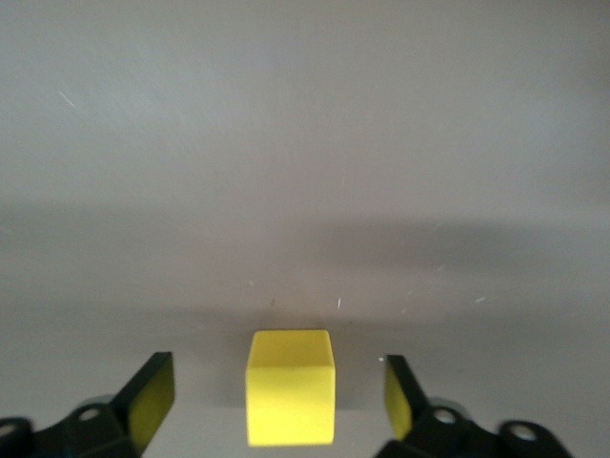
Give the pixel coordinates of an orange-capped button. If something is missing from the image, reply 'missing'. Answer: missing
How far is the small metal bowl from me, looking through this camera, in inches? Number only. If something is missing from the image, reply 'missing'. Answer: missing
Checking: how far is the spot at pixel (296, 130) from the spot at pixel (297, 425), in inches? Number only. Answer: 6.6
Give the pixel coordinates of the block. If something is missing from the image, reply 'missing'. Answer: (291, 386)
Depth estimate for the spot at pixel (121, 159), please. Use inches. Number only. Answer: 8.9
